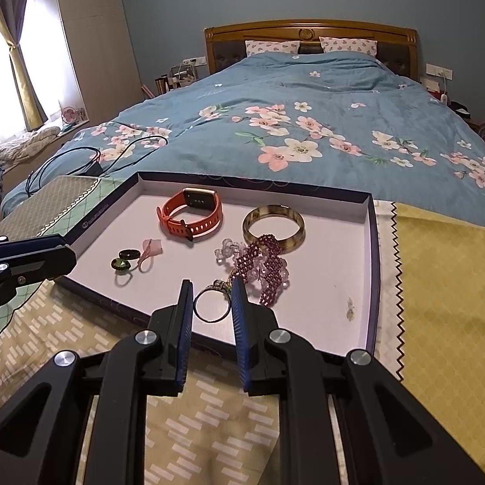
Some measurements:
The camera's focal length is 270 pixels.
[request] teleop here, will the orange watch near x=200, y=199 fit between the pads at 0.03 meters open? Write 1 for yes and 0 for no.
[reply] 0
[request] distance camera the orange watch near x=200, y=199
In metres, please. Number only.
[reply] 0.299
